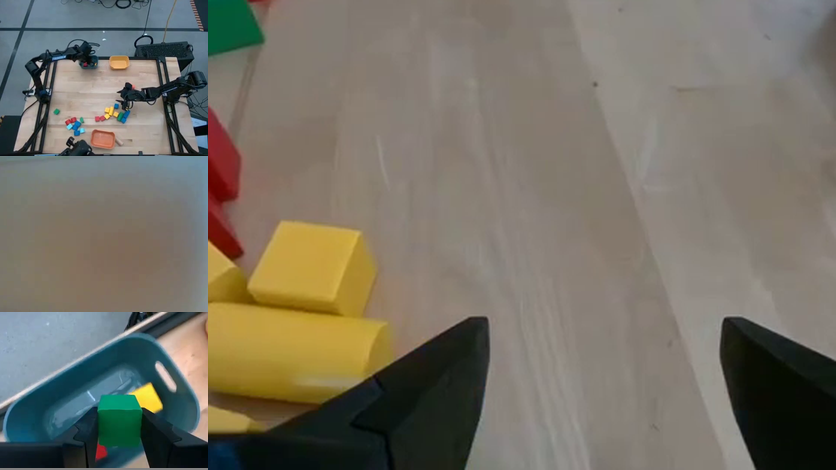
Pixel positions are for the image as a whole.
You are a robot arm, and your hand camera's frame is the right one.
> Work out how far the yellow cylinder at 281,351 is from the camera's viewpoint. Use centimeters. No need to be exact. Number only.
15
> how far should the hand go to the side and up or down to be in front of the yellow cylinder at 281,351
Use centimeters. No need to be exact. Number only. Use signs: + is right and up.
-10, -3
